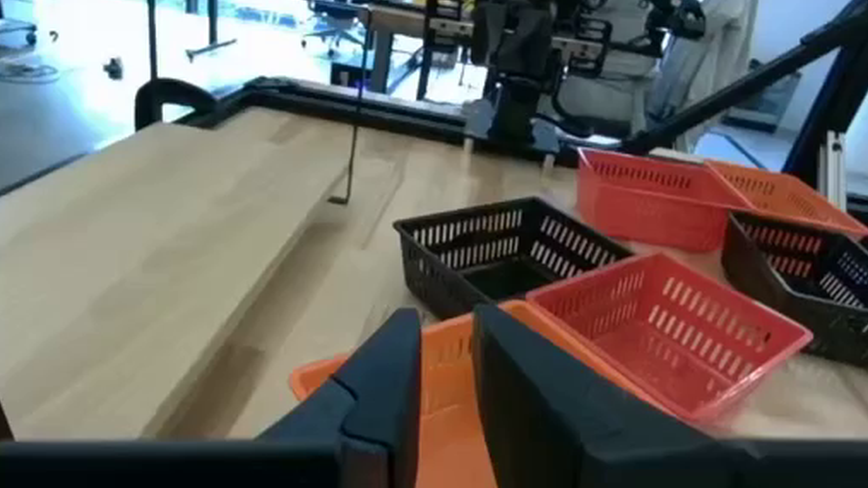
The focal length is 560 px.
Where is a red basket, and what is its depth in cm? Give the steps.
Location: (656, 202)
Edges: (578, 188), (726, 213)
Size in pixels = sqrt((726 - 578)^2 + (213 - 188)^2) = 150 px
Actual size ≈ 14.5 cm
Depth = focal length * actual size / size in pixels = 560 * 14.5 / 150 = 54.1 cm
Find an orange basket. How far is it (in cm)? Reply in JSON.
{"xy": [786, 201], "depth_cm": 62.1}
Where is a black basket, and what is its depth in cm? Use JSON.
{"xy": [488, 252], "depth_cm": 49.0}
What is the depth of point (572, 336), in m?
0.31
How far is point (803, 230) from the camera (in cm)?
52.0
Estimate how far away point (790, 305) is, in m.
0.42
